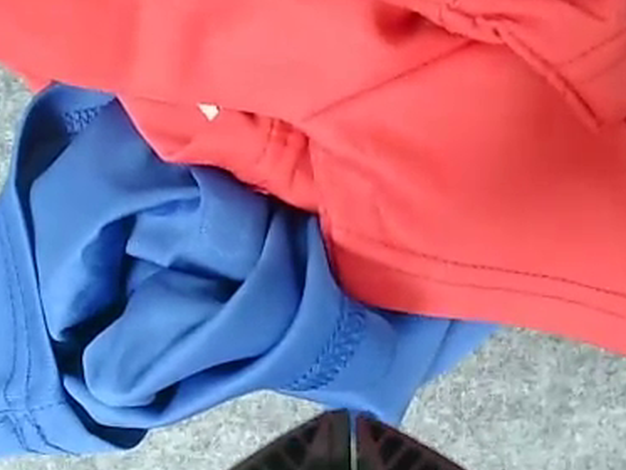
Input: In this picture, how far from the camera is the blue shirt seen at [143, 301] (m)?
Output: 0.169m
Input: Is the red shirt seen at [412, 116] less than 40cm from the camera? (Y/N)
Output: Y
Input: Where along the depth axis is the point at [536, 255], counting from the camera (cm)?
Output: 19.1cm
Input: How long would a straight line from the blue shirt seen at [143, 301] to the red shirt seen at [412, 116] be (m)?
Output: 0.073m
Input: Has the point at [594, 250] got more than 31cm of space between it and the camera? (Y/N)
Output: N
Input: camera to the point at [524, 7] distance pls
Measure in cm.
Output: 16.6cm
